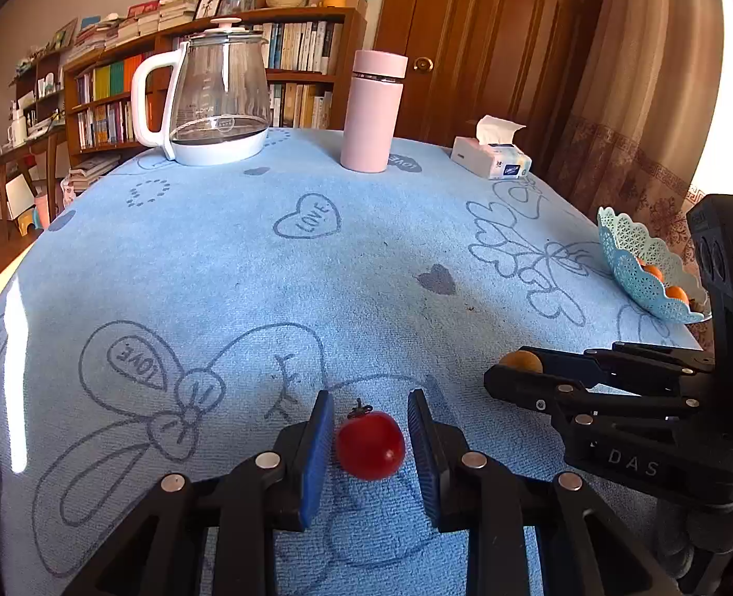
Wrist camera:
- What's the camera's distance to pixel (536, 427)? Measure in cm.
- about 14.9 centimeters
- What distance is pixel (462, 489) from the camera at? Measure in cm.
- about 6.8 centimeters
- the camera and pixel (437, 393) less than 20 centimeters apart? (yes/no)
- yes
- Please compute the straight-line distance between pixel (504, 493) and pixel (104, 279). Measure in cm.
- about 25.9 centimeters
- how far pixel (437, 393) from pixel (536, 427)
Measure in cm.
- about 6.2 centimeters
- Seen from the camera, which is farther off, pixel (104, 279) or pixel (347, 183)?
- pixel (347, 183)
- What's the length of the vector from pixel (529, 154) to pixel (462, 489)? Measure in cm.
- about 140.5 centimeters
